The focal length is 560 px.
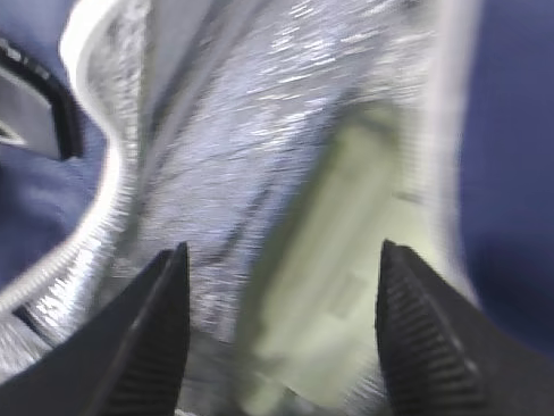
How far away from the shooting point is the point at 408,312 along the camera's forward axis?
0.100 m

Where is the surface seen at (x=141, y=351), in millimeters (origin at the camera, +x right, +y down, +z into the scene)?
(-21, 22, 89)

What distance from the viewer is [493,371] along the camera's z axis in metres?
0.075

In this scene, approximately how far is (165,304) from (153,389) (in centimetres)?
1.4

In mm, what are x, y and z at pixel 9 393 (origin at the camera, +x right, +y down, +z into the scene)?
(-33, 23, 72)

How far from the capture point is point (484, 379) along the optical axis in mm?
73

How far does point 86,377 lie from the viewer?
0.074 meters

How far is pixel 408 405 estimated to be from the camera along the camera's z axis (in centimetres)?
10.2

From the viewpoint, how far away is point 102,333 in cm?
8.6

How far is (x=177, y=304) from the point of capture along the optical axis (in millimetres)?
111

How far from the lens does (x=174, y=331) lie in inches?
4.31

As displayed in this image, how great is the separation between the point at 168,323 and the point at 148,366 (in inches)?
0.47

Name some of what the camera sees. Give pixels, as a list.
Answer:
- lunch box (334, 256)

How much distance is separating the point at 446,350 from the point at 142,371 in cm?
4.6
